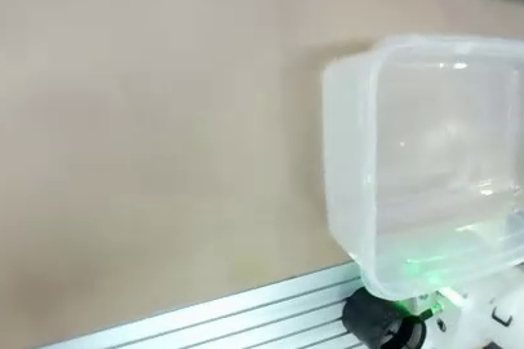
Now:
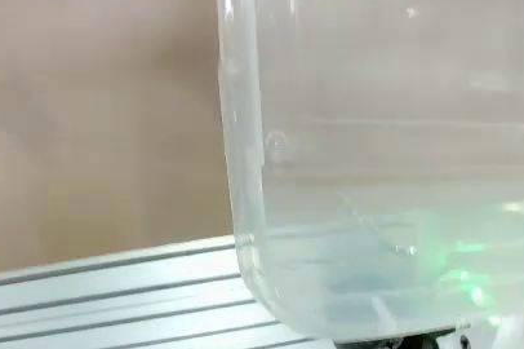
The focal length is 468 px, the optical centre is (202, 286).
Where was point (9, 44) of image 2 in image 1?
[182, 164]
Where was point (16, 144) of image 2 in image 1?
[186, 216]
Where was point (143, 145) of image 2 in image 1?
[247, 211]
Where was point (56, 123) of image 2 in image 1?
[206, 204]
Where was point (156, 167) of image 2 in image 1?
[253, 222]
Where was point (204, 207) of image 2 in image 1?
[277, 240]
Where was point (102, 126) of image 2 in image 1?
[228, 203]
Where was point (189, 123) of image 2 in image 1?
[267, 197]
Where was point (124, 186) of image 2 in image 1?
[238, 234]
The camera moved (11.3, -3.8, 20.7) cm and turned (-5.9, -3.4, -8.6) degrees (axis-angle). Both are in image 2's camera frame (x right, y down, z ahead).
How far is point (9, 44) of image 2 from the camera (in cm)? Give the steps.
Match in image 1: (182, 164)
Lens distortion: too large to triangulate
Depth: about 18.2 cm
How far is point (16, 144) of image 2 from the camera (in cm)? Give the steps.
Match in image 1: (186, 216)
Lens distortion: too large to triangulate
Depth: about 20.8 cm
